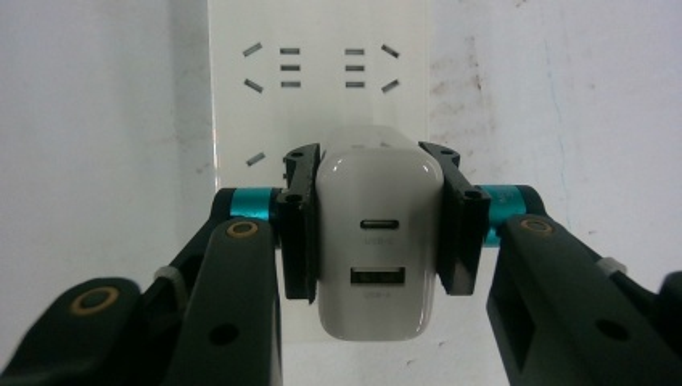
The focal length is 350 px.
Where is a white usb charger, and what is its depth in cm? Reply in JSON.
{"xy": [378, 242], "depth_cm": 9.4}
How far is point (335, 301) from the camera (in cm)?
10.1
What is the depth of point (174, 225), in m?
0.165
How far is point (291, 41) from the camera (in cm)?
13.5
